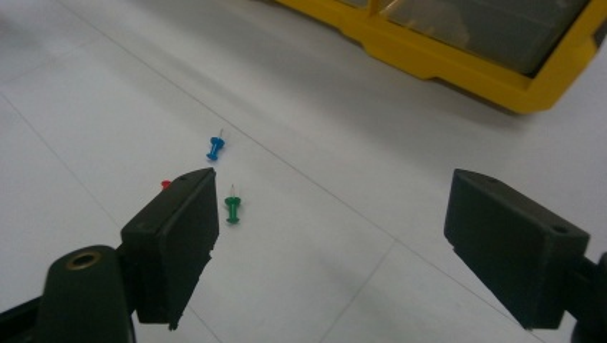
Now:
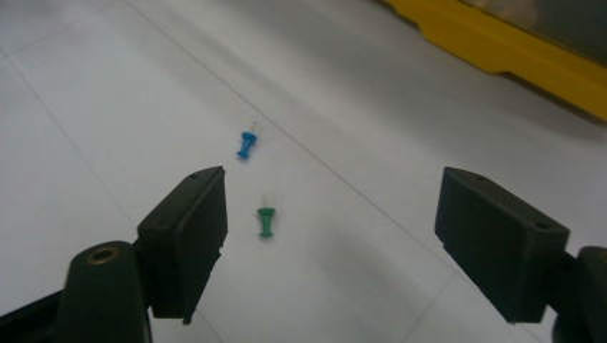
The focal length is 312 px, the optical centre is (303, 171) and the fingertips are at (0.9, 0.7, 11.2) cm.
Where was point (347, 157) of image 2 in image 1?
[303, 154]
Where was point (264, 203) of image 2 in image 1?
[231, 194]
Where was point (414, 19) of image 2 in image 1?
[358, 39]
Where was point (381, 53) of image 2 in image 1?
[331, 68]
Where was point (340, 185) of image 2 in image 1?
[297, 176]
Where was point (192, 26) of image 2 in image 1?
[166, 54]
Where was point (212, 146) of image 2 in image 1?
[184, 151]
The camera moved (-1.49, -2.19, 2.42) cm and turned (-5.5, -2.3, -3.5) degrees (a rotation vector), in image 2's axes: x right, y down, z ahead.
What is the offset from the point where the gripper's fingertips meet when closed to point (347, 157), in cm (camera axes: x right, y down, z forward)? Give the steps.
Match in image 1: (303, 154)
Lens distortion: small
With the camera's turn undone = (303, 154) rotated by (5.5, 2.3, 3.5) degrees = (318, 124)
Disparity in y = 124 − 157 = -33 px
Pixels from centre = 124 − 171 = -47 px
Depth = (focal length × move down − pixels from centre × move ahead) ÷ disparity = (312 × (-2.19) − (-47) × 2.42) ÷ (-33) = (-683.28 − (-113.74)) ÷ (-33) = -569.54 ÷ (-33) = 17.3 cm
Right of the camera = (x − centre x) × depth ÷ focal length = (347 − 303) × 17.3 ÷ 312 = 2.4 cm
Down from the camera = (y − centre y) × depth ÷ focal length = (157 − 171) × 17.3 ÷ 312 = -0.8 cm
Offset = (right, down, depth) − fingertips = (2.4, -0.8, 17.3) − (0.9, 0.7, 11.2) = (1.5, -1.5, 6.1) cm
Between the fingers? no
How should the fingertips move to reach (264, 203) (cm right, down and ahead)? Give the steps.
Match in image 1: (231, 194)
Lens distortion: small
With the camera's turn undone = (231, 194) rotated by (5.5, 2.3, 3.5) degrees = (244, 160)
Disparity in y = 160 − 203 = -43 px
Pixels from centre = 160 − 171 = -11 px
Depth = (focal length × move down − pixels from centre × move ahead) ÷ disparity = (312 × (-2.19) − (-11) × 2.42) ÷ (-43) = (-683.28 − (-26.62)) ÷ (-43) = -656.66 ÷ (-43) = 15.3 cm
Right of the camera = (x − centre x) × depth ÷ focal length = (264 − 303) × 15.3 ÷ 312 = -1.9 cm
Down from the camera = (y − centre y) × depth ÷ focal length = (203 − 171) × 15.3 ÷ 312 = 1.6 cm
Offset = (right, down, depth) − fingertips = (-1.9, 1.6, 15.3) − (0.9, 0.7, 11.2) = (-2.8, 0.9, 4.1) cm
Between the fingers? no
